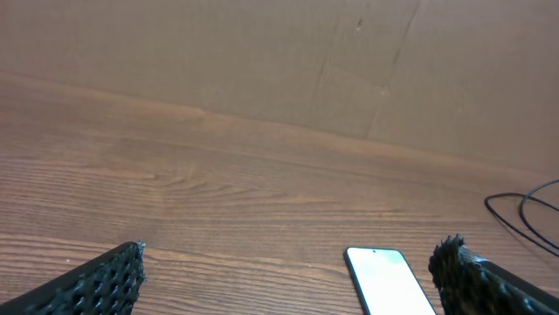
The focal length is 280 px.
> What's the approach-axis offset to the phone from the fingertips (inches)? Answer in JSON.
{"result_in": 5.2}
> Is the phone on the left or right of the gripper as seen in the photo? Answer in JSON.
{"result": "right"}
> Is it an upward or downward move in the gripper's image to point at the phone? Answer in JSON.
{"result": "down"}
